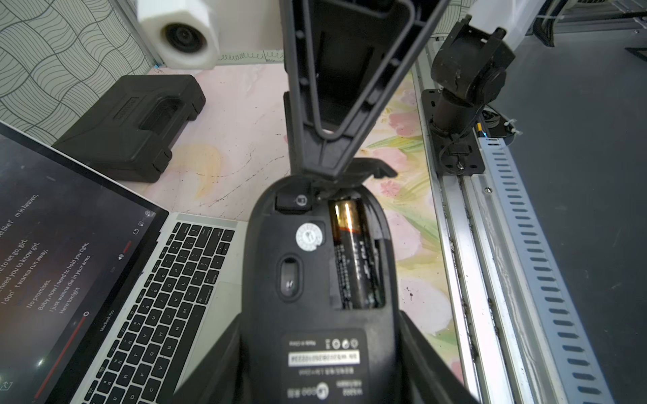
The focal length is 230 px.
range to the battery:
8.5 cm.
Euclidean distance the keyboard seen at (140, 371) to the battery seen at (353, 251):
32.8 cm.
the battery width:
1.4 cm.
